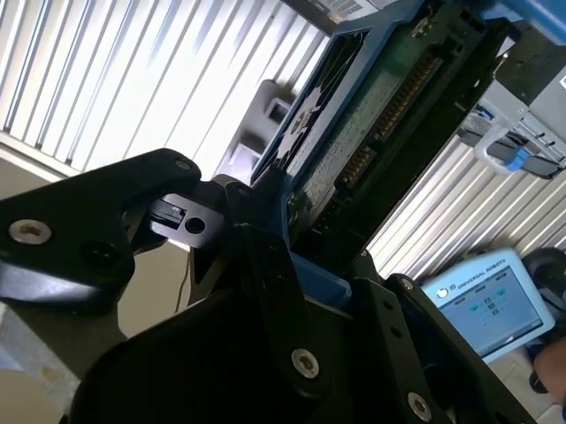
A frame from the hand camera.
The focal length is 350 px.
point (414, 170) vs point (456, 168) closest: Point (414, 170).
true distance point (201, 397) to point (151, 145): 46 cm.
lens-to-point (470, 234) distance: 54 cm.
point (502, 182) depth: 51 cm.
viewer distance to point (151, 145): 47 cm.
point (201, 397) camera distance: 6 cm.
distance from camera to point (12, 347): 6 cm.
